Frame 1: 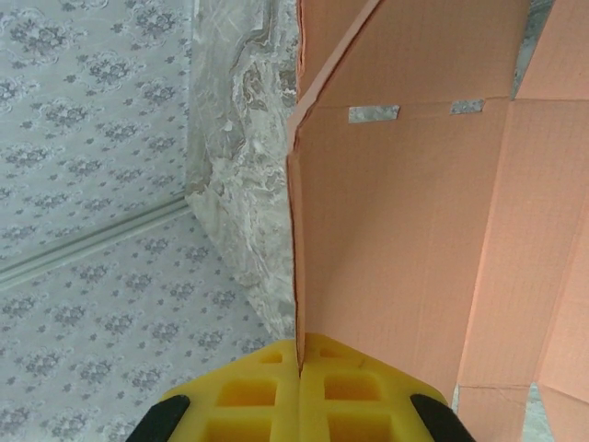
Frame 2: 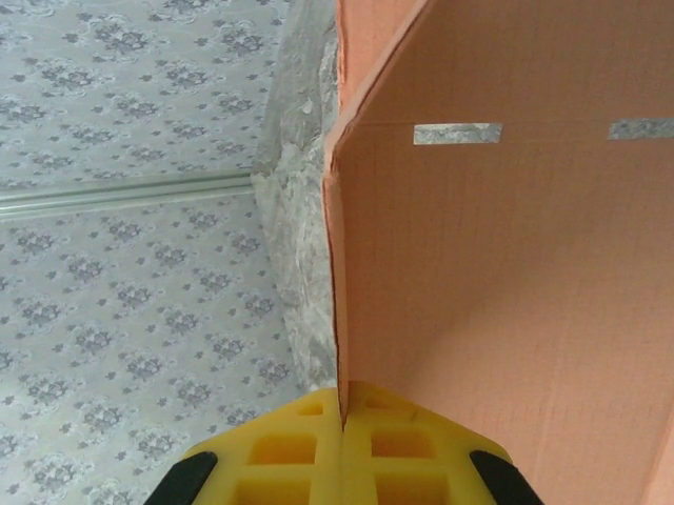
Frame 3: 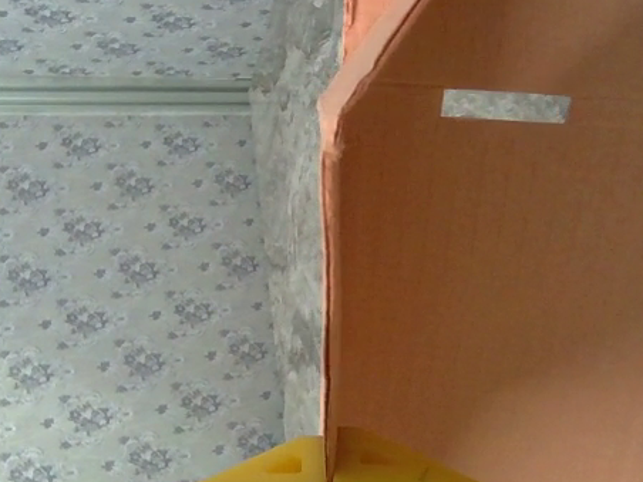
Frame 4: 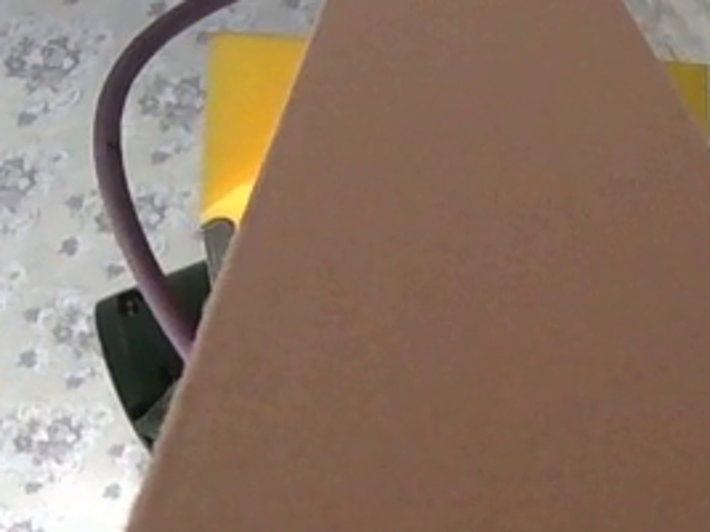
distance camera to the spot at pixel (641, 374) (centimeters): 7.1
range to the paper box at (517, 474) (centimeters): 6.3
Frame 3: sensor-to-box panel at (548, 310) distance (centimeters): 10.4
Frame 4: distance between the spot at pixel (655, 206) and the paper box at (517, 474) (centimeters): 3.7
